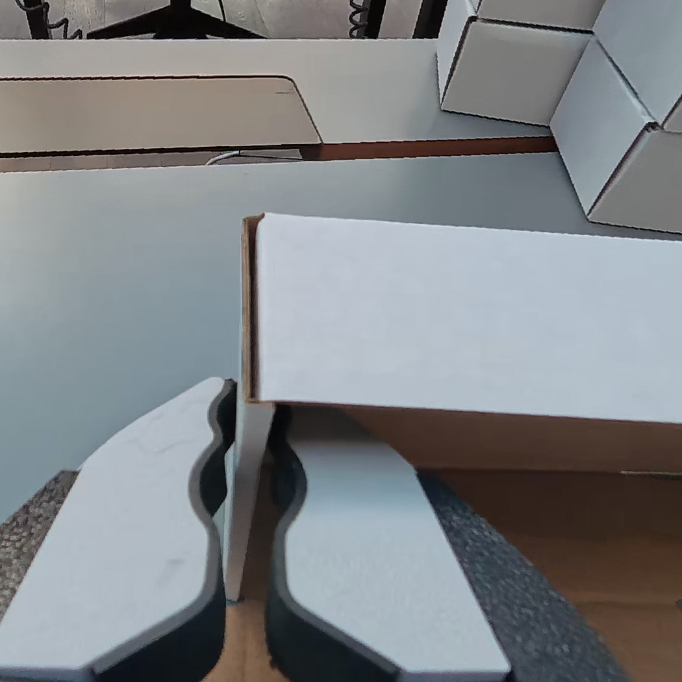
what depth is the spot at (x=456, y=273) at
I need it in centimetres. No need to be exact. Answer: I'd estimate 11 cm.
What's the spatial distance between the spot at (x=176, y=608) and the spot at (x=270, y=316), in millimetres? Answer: Around 54 mm, point to point.
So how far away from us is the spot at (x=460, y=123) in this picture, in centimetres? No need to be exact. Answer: 41 cm.
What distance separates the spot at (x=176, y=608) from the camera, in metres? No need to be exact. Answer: Depth: 0.06 m.
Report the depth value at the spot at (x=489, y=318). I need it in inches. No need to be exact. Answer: Somewhere near 4 in.
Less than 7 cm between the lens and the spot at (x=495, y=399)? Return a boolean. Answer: False
